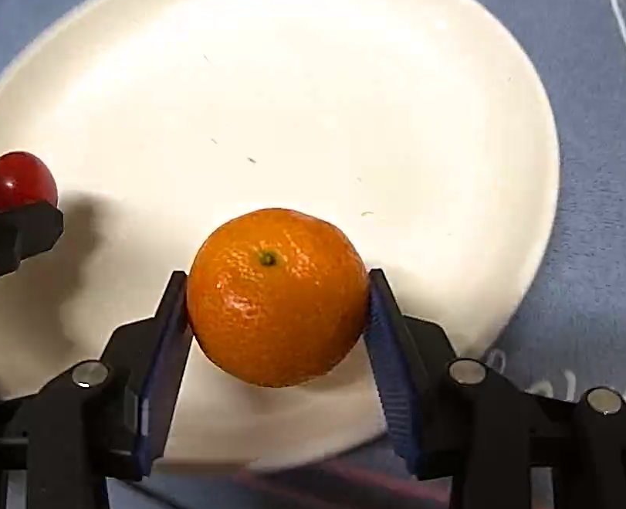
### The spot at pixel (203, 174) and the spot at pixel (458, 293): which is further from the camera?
The spot at pixel (203, 174)

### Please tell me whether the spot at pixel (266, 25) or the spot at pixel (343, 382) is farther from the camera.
The spot at pixel (266, 25)

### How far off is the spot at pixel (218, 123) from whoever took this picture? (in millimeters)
203 millimetres

